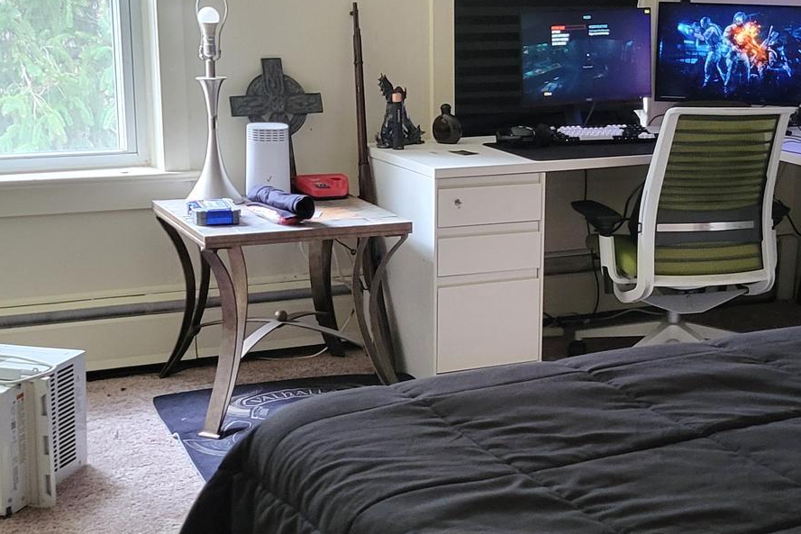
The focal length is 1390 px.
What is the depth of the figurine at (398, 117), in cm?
523.6
